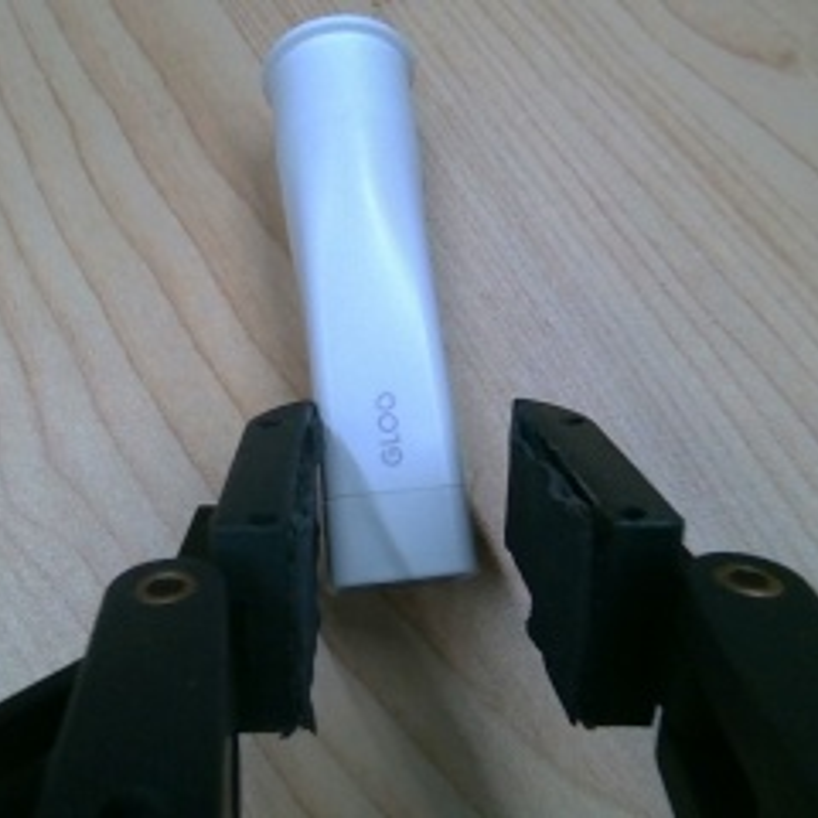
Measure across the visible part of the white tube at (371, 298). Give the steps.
Real size ≈ 1.8 cm
Endpoints: (305, 307), (430, 291)
Apparent size = √((430 − 305)² + (307 − 291)²) = 126 px
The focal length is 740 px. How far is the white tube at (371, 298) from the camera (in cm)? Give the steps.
Depth = focal length × real size ÷ apparent size = 740 × 1.8 ÷ 126 = 10.6 cm
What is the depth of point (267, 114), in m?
0.14
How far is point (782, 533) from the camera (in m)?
0.12
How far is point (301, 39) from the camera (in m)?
0.12
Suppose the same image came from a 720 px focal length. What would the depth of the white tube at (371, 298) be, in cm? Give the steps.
Depth = focal length × real size ÷ apparent size = 720 × 1.8 ÷ 126 = 10.3 cm
